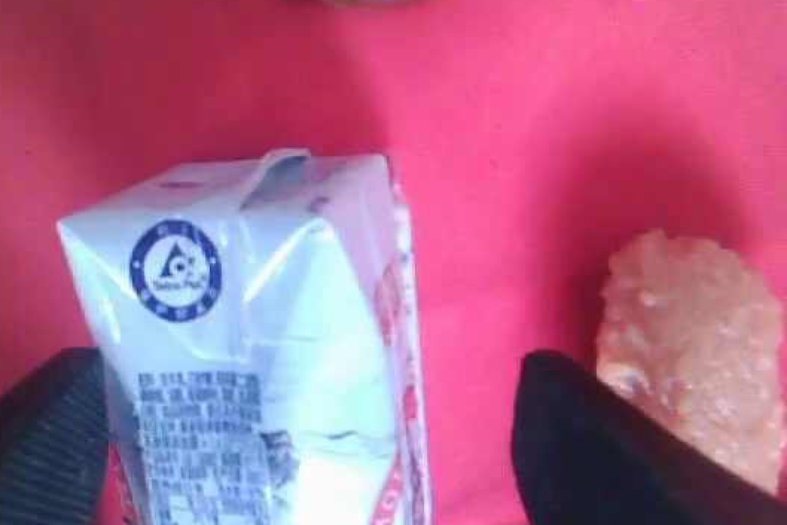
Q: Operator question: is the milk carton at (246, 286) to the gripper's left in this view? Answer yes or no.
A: yes
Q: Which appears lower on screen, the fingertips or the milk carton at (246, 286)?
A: the fingertips
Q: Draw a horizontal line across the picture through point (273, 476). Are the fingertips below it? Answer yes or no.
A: no
